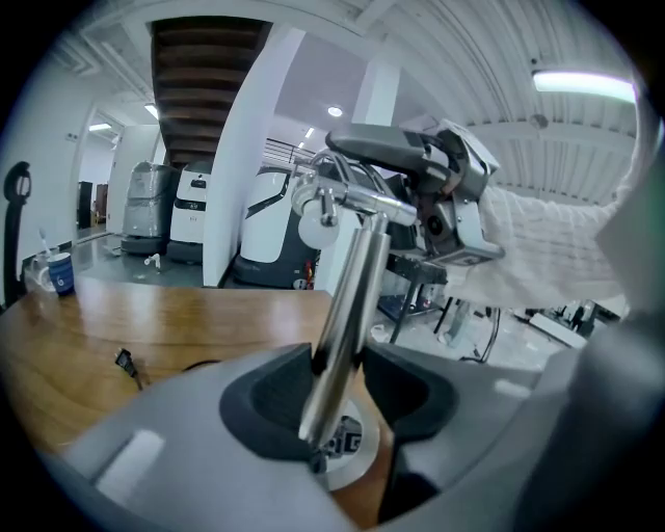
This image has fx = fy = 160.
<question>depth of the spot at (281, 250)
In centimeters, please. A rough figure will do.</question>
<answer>About 123 centimeters</answer>
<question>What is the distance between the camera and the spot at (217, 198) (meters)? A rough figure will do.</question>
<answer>About 0.78 meters</answer>
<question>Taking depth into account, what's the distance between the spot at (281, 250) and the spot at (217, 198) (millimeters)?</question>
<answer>About 601 millimeters</answer>
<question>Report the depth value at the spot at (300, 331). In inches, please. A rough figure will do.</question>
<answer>About 12 inches</answer>
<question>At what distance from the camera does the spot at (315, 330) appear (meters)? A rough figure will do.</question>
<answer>About 0.33 meters</answer>
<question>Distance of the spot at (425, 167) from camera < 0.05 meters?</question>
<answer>No</answer>
